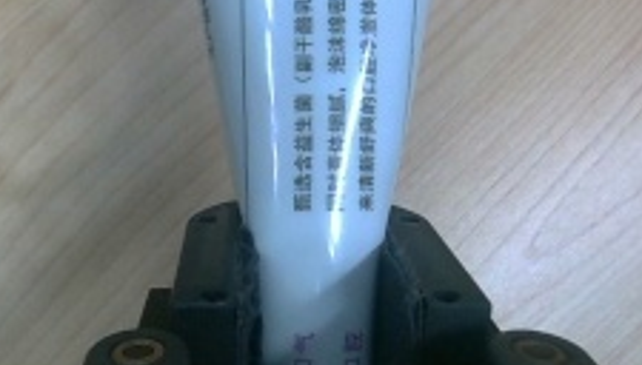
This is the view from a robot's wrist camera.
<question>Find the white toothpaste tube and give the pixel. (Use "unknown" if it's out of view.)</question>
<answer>(x=323, y=109)</answer>
